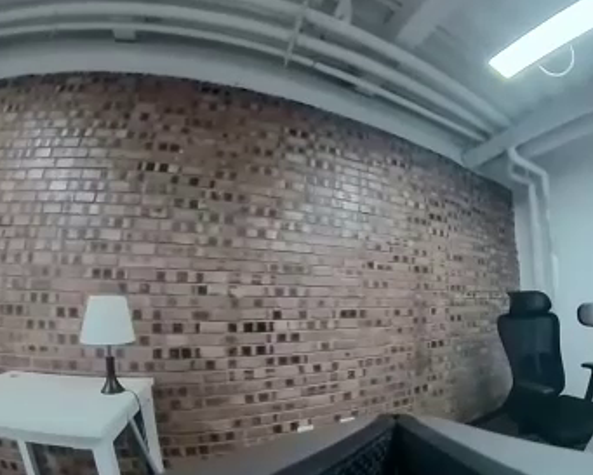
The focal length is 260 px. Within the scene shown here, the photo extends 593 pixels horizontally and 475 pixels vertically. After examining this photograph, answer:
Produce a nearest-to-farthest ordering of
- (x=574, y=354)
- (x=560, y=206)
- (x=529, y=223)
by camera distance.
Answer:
(x=574, y=354), (x=560, y=206), (x=529, y=223)

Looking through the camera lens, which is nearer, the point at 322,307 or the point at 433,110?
the point at 322,307

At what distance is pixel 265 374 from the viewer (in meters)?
1.283

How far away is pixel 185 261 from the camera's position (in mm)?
1346

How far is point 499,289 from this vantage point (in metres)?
1.858

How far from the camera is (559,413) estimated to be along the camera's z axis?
691mm

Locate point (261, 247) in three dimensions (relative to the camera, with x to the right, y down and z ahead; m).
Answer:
(-0.184, 0.054, 1.454)

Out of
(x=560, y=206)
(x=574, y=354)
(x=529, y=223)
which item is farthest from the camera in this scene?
(x=529, y=223)

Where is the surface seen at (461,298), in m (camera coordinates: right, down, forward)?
(1.266, 0.455, 1.716)

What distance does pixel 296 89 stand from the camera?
5.688 feet

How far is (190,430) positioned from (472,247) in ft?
7.651

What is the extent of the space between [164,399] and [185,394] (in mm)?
107

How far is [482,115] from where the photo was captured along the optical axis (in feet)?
5.577

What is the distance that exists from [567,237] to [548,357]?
4.086ft

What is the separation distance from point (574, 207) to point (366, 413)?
8.069 feet

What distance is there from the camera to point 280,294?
141.2cm

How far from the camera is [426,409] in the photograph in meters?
1.414

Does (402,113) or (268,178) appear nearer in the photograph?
(268,178)

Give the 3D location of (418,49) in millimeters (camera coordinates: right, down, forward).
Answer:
(763, -1432, 1640)

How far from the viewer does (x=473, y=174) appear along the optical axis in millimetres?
2078

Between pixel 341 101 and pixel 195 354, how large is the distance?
179.9 centimetres

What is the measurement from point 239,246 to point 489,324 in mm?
2061

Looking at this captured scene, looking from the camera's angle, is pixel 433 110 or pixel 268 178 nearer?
pixel 268 178
